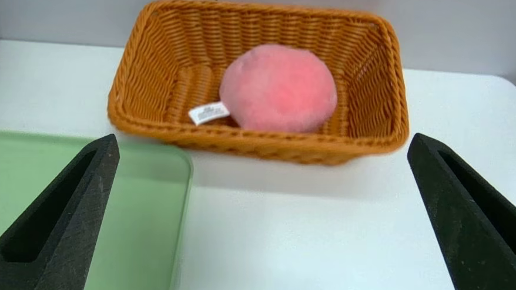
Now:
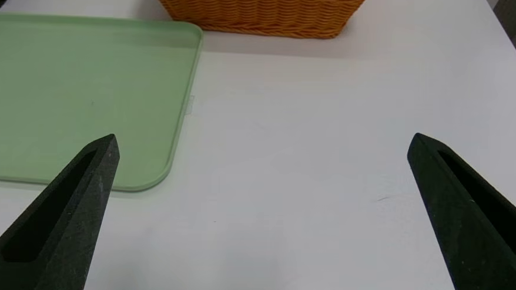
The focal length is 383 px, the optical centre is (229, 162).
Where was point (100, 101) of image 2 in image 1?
hidden
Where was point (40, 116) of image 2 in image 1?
hidden
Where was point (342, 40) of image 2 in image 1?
[352, 171]
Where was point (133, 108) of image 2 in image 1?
[115, 281]
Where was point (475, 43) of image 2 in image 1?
[504, 171]
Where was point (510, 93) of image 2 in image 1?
out of view
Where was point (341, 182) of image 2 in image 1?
out of view
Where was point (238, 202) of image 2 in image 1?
out of view
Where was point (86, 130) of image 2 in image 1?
out of view
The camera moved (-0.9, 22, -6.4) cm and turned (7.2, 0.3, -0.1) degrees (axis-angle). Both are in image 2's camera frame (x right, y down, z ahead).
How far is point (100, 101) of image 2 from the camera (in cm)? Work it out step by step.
In image 1: hidden, so can't triangulate
Depth by eye ≈ 42.4 cm
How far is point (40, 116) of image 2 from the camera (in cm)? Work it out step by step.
In image 1: hidden, so can't triangulate
Depth by eye ≈ 41.2 cm
